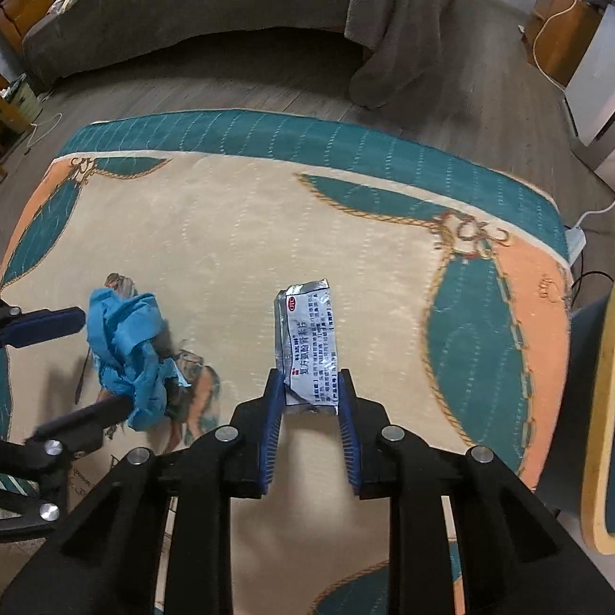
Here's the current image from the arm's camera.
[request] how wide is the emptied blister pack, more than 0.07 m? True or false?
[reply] False.
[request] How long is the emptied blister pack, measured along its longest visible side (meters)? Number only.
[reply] 0.06
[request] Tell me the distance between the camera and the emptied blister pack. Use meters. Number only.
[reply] 0.12
